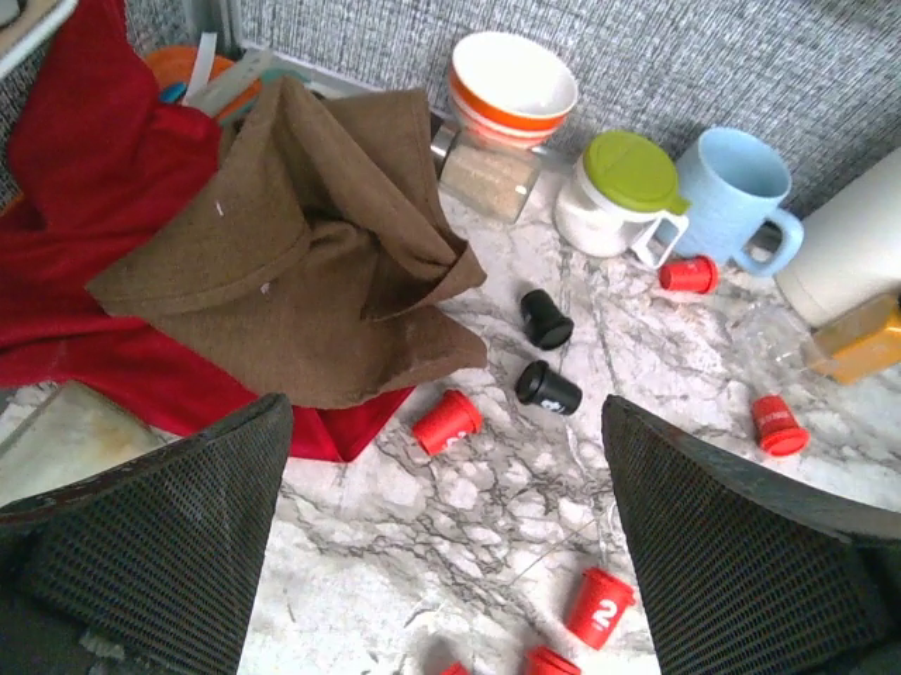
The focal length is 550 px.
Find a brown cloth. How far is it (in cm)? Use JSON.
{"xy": [301, 273], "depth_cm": 35.6}
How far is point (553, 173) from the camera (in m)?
0.543
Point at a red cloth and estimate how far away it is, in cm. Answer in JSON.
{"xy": [107, 161], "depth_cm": 38.9}
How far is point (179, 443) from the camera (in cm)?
10.6
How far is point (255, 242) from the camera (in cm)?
30.2
